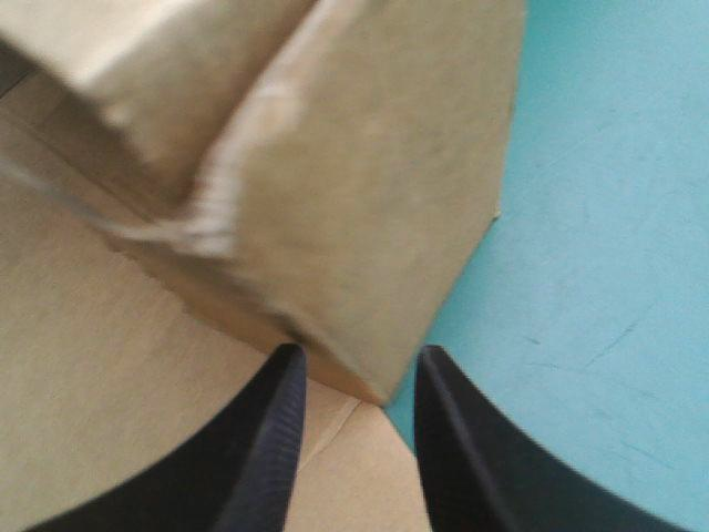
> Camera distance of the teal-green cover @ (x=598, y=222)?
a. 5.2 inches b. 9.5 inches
b
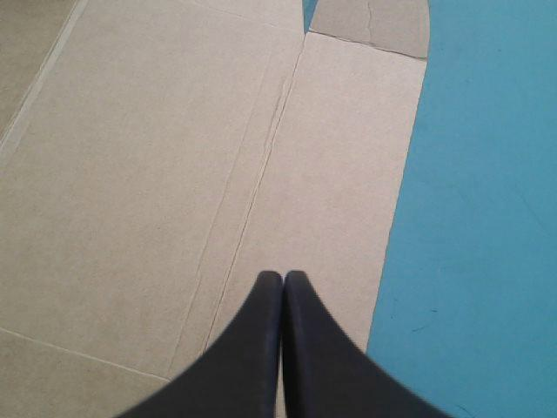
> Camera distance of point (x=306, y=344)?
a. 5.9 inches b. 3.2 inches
b
